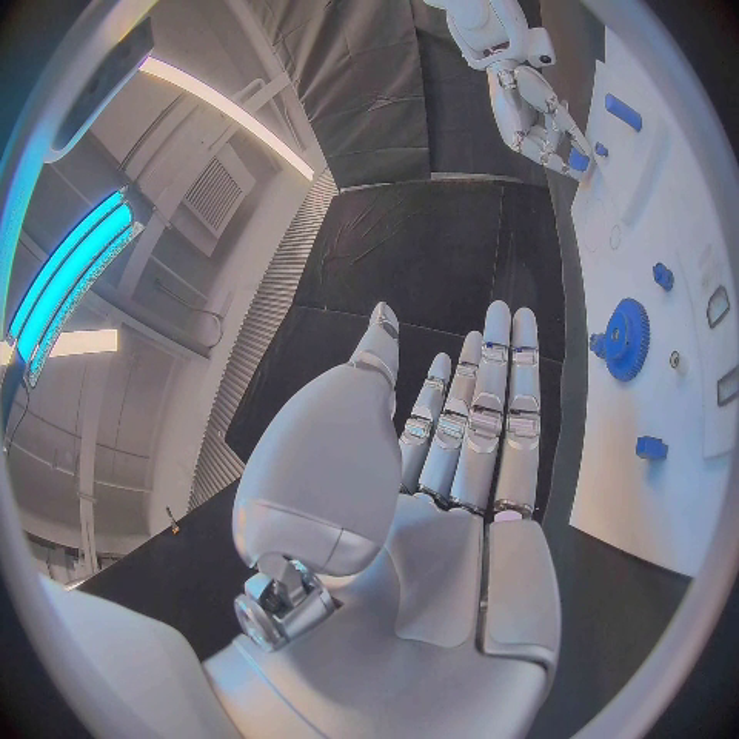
1. How far does the camera sit from the spot at pixel <245, 277>, in cm? Return JSON.
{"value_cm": 144.0}
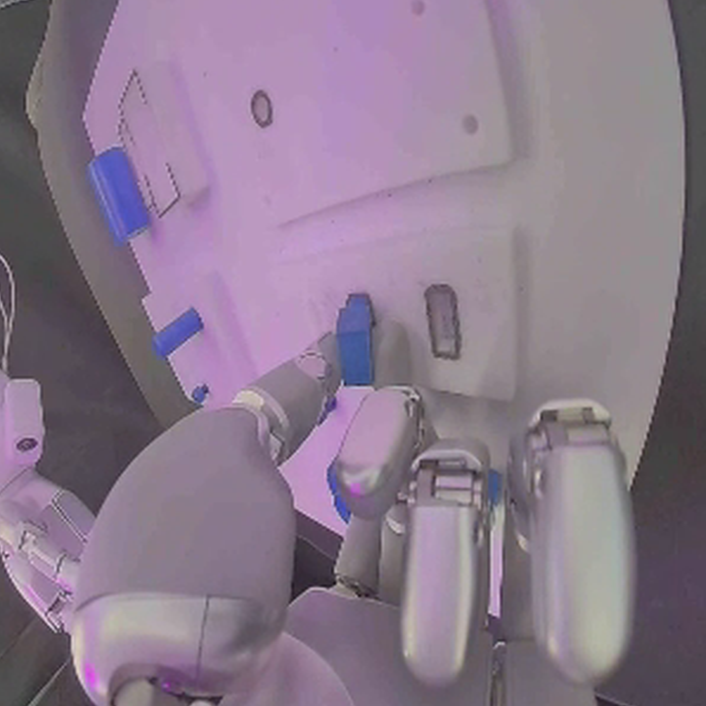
2. How far does the camera sit from the spot at pixel <448, 249>, in cm? Return JSON.
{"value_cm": 10.3}
